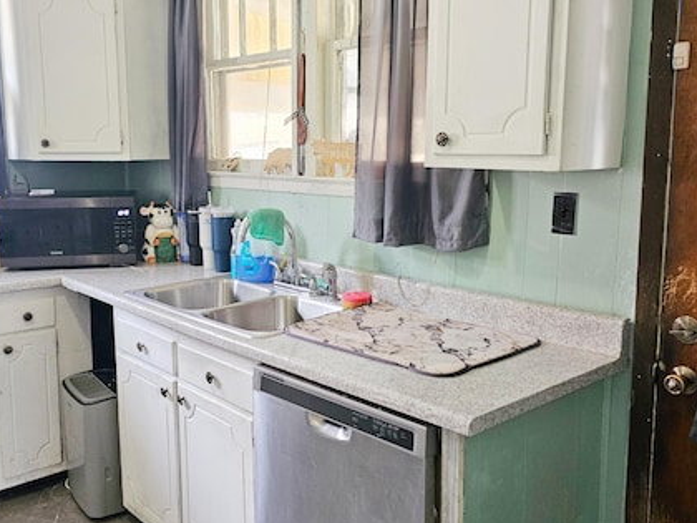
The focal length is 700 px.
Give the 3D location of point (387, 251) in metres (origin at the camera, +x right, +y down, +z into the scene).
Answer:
(0.13, -0.04, 2.42)

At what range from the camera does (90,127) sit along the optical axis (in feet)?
10.0

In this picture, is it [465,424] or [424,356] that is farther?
[424,356]

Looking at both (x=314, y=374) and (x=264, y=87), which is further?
(x=264, y=87)

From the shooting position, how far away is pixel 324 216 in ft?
8.60

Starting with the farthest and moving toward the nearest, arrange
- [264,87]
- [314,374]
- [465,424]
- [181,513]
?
[264,87]
[181,513]
[314,374]
[465,424]

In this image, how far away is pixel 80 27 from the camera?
2.96m

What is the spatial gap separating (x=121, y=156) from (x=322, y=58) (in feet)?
3.62

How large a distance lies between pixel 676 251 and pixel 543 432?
1.78ft

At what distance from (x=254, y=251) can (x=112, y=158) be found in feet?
2.78

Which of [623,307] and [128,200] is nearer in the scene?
[623,307]

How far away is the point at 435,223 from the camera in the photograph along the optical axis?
7.04 feet

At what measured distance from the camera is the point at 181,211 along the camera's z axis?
3131 mm

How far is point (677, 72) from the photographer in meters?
1.68

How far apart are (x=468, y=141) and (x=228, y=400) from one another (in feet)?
3.34

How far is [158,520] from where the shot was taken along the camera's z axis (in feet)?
8.18

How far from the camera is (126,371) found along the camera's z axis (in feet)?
8.38

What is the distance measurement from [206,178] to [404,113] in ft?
4.09

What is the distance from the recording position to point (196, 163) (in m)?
3.07

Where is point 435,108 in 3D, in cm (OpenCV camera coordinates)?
(23, -40, 185)

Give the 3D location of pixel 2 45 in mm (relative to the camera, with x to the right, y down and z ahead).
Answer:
(-1564, -975, 3037)

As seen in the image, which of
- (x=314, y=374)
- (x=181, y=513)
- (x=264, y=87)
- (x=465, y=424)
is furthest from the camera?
(x=264, y=87)

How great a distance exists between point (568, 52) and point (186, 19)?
6.23ft
